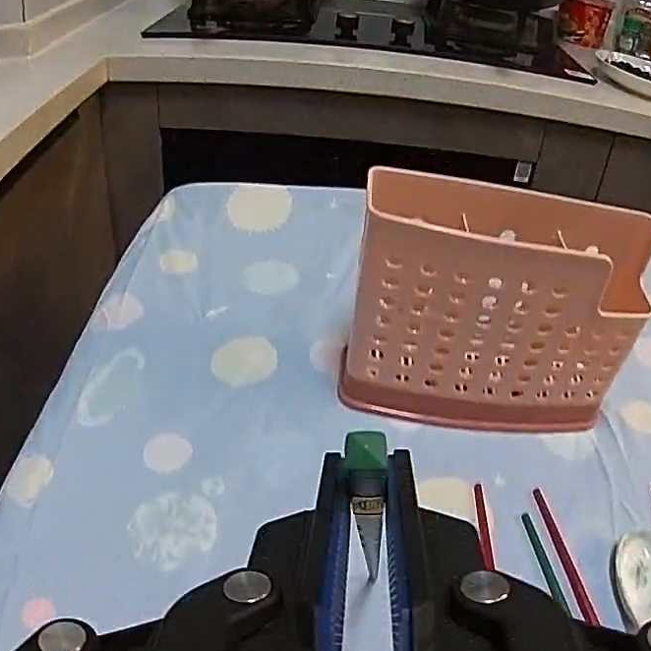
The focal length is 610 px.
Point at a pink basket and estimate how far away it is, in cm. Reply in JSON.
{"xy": [499, 306], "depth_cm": 33.7}
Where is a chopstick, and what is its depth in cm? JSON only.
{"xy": [580, 594], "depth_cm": 30.3}
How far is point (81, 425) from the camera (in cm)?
35.3
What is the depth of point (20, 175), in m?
0.612
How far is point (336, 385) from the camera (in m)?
0.414
